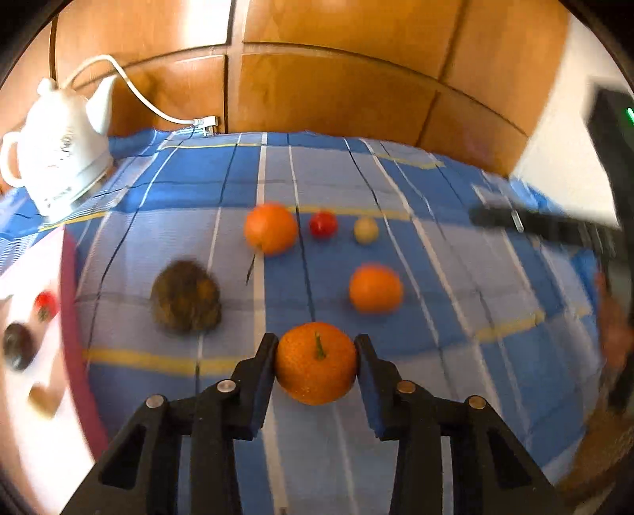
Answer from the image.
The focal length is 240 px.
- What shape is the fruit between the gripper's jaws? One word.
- Round
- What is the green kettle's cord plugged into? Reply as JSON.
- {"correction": "the kettle is white, not green", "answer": "its white cord leads to a white plug or socket at the back"}
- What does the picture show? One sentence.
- A black gripper reaches over a plaid cloth scattered with fruit, with a kettle and a tray off to the left.
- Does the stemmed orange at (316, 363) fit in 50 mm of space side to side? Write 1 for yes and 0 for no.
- 1
